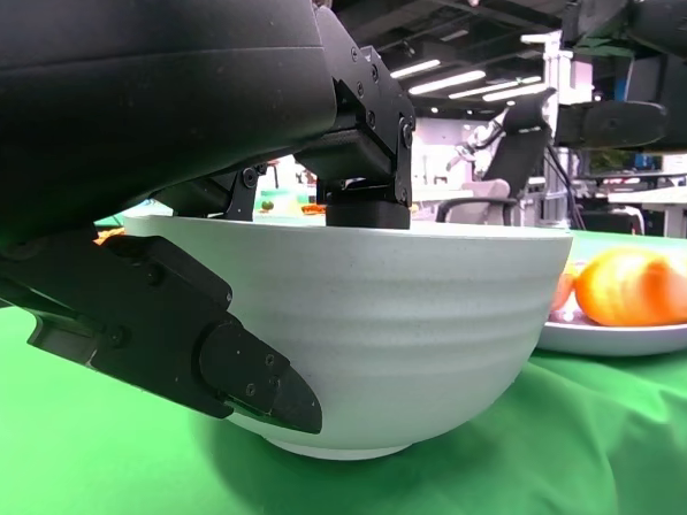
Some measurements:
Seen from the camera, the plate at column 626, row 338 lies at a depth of 0.265 meters.
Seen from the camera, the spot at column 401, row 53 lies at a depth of 6.467 meters.
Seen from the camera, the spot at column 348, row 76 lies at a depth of 0.126 meters.
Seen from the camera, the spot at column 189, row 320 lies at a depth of 0.103 meters.
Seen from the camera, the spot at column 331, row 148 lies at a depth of 0.140 meters.
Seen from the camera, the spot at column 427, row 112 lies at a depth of 6.761 meters.
